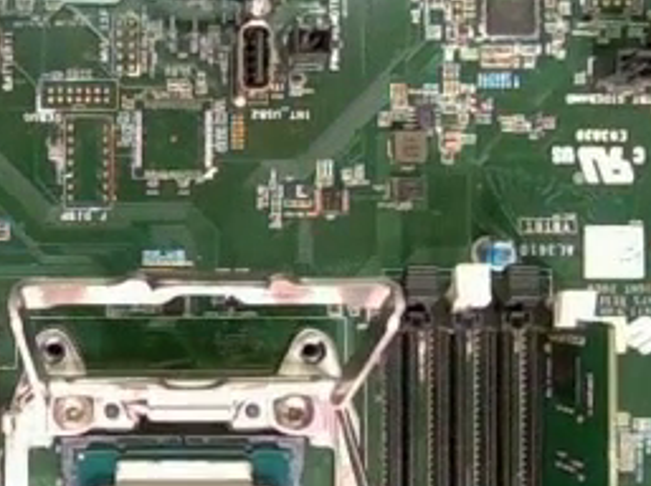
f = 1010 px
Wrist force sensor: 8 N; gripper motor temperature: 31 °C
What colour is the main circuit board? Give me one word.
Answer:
Green
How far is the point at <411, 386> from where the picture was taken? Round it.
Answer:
roughly 9in
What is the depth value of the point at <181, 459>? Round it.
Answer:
roughly 8in
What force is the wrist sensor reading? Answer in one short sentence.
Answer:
The wrist force sensor is reading 8 N.
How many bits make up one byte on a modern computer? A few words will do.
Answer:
Eight bits
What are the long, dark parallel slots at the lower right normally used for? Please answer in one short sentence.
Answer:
They are normally used to hold a computer's memory modules.
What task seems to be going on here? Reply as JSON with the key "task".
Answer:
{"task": "working on or inspecting a computer motherboard"}
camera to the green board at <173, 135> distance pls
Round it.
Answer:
roughly 8in
